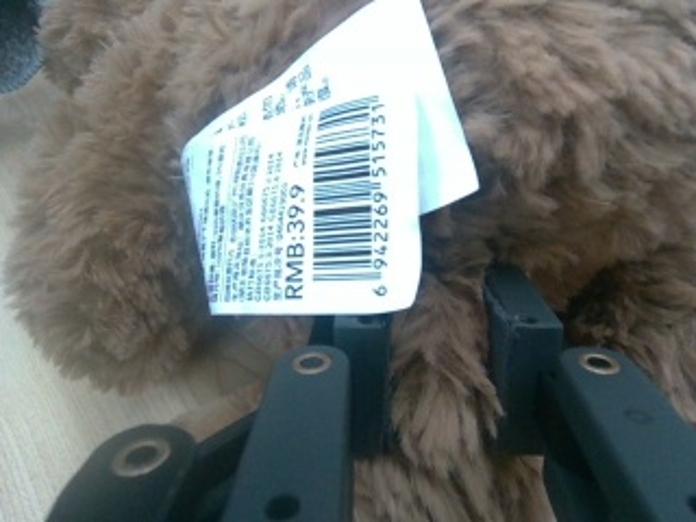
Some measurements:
<question>which one closer to camera, pixel (460, 420) or pixel (33, 283)?
A. pixel (460, 420)
B. pixel (33, 283)</question>
<answer>A</answer>
<question>depth from camera for pixel (144, 214)
A. 109 mm
B. 181 mm</question>
<answer>A</answer>
<question>So which is further, pixel (649, 199) or pixel (122, 194)?
A. pixel (649, 199)
B. pixel (122, 194)</question>
<answer>B</answer>
<question>How far would I have to move to get from pixel (251, 133) to pixel (44, 262) in a straight line?
A. 56 mm
B. 27 mm
C. 39 mm
D. 81 mm</question>
<answer>A</answer>
<question>the depth at pixel (44, 262)?
A. 200 mm
B. 108 mm</question>
<answer>B</answer>
<question>Depth estimate for pixel (251, 133), please.
A. 195 mm
B. 93 mm</question>
<answer>B</answer>
